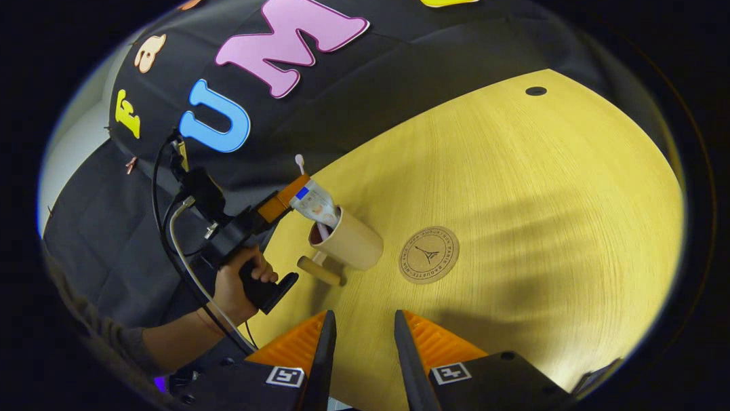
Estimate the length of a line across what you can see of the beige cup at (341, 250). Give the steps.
True size ≈ 11.7 cm
Opposite edges: (310, 230), (368, 269)
Size in pixels = sqrt((368 - 310)^2 + (269 - 230)^2) = 70 px
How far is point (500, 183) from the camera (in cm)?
25.4
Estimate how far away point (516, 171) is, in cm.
24.1
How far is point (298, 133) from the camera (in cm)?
65.1
